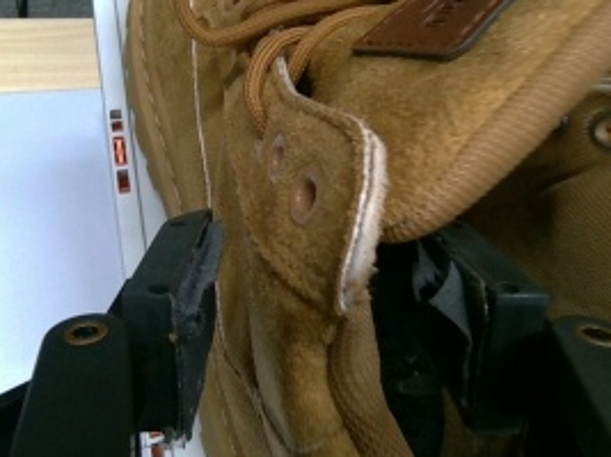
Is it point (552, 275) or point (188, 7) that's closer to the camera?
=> point (552, 275)
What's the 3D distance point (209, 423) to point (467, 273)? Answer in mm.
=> 126
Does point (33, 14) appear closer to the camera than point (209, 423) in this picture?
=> nope
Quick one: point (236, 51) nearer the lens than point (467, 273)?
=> nope
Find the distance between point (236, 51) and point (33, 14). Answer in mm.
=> 1072
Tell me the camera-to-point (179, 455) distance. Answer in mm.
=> 189
